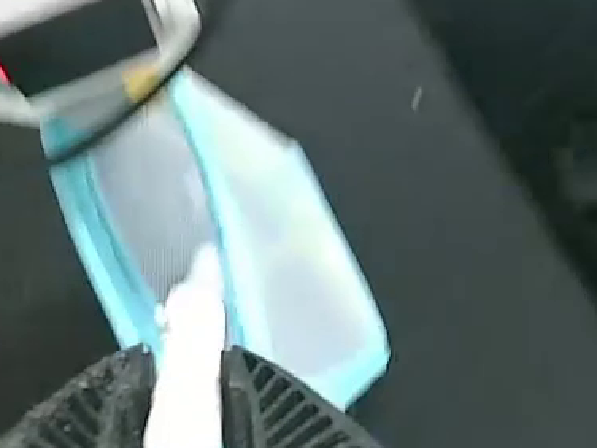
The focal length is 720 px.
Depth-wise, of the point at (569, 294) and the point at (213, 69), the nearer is the point at (213, 69).
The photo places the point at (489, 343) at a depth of 417 millimeters.
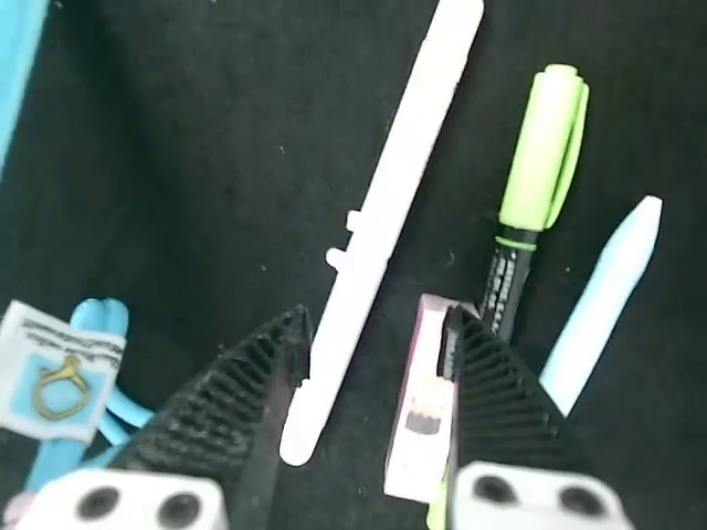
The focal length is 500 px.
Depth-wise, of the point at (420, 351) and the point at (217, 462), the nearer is the point at (217, 462).
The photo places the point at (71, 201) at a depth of 155 millimeters.
